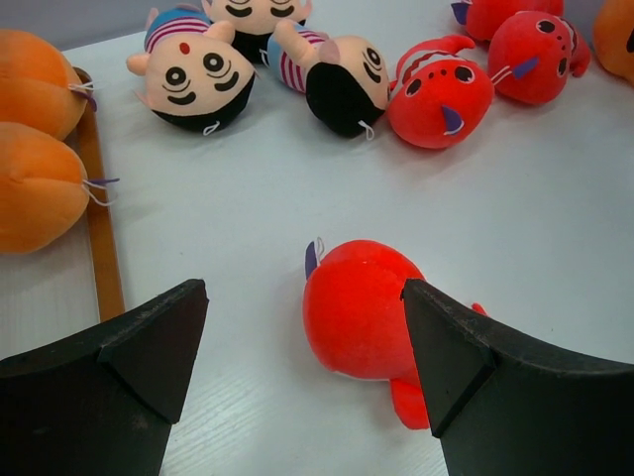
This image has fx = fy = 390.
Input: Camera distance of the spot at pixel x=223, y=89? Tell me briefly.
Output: 42.5 cm or so.
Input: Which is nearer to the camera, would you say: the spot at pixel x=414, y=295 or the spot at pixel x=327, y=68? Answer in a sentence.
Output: It looks like the spot at pixel x=414, y=295 is nearer.
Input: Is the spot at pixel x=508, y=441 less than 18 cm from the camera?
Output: yes
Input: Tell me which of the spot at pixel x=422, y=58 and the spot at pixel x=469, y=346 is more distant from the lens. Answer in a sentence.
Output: I'd go with the spot at pixel x=422, y=58.
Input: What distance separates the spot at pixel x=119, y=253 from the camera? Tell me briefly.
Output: Depth: 39.5 cm.
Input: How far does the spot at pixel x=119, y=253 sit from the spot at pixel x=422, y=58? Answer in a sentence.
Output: That's roughly 39.9 cm.
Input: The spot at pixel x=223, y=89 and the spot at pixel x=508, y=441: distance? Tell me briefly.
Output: Roughly 43.2 cm.
